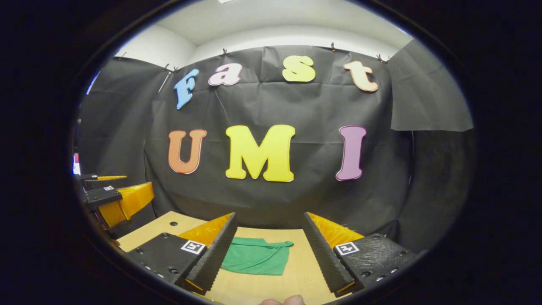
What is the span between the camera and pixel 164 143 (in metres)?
0.71

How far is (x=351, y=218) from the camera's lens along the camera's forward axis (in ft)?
2.07

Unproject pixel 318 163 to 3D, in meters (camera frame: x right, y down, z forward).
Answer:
(0.231, 0.041, 0.637)

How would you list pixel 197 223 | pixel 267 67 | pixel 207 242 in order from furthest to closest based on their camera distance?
pixel 267 67 → pixel 197 223 → pixel 207 242

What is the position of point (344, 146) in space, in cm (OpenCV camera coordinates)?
(37.0, -5.3, 61.7)

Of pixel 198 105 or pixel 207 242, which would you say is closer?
pixel 207 242

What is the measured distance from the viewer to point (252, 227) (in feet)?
2.26

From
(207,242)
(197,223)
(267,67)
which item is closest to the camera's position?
(207,242)

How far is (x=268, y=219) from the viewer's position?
2.221 feet

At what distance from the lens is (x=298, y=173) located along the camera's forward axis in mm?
649

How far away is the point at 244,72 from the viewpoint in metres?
0.74

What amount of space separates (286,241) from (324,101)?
869 mm

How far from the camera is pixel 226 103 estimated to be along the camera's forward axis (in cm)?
70.5

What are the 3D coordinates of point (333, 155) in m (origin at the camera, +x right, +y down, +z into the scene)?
(0.305, -0.002, 0.625)

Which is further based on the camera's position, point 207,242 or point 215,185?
point 215,185

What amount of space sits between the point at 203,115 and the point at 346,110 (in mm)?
834

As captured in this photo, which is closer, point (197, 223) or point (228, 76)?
point (197, 223)

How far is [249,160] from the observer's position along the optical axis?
66.9 cm

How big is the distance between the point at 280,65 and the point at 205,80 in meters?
0.55

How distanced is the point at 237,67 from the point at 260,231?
1207mm

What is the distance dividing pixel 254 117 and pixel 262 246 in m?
0.74

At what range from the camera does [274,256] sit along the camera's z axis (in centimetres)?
43.4

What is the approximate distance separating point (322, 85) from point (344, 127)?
32.7 cm
